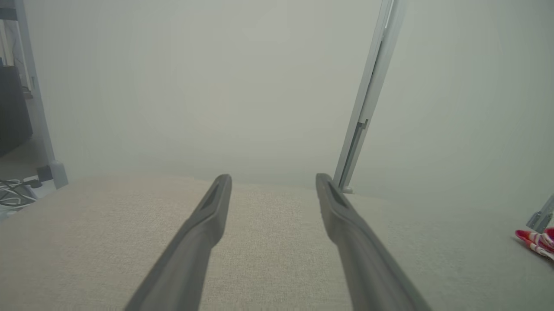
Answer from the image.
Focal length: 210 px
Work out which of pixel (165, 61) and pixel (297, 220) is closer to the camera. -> Pixel (297, 220)
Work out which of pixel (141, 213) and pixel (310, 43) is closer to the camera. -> Pixel (141, 213)
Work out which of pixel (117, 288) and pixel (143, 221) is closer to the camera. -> Pixel (117, 288)
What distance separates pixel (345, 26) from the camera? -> ~56.0cm
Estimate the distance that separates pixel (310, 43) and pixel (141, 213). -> ~56.5cm
